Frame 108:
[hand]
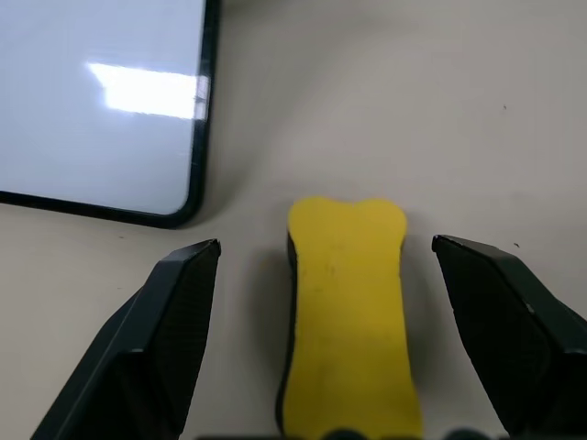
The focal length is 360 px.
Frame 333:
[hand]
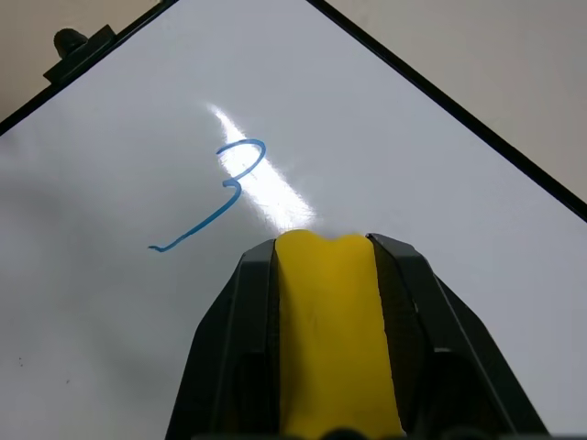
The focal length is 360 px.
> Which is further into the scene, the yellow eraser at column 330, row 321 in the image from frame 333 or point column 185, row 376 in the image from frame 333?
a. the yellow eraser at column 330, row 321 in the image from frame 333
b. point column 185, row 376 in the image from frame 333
a
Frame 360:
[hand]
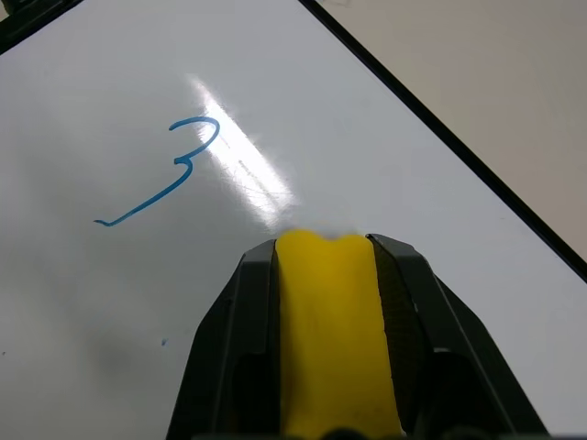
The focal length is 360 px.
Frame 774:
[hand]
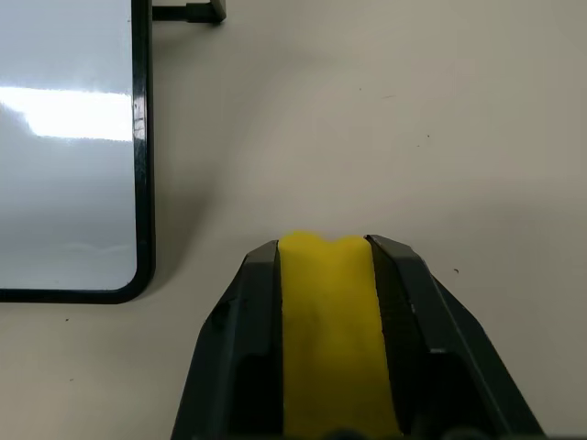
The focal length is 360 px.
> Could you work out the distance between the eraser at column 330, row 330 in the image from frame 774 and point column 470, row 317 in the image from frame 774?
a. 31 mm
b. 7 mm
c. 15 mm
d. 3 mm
a
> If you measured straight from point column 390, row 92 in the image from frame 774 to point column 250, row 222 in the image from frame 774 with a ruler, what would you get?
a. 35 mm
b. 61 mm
b
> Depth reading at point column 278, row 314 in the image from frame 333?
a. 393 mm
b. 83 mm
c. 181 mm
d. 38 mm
b
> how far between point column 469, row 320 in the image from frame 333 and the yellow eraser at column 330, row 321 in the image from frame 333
30 mm
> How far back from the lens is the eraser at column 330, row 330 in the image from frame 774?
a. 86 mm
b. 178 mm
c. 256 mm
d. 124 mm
a
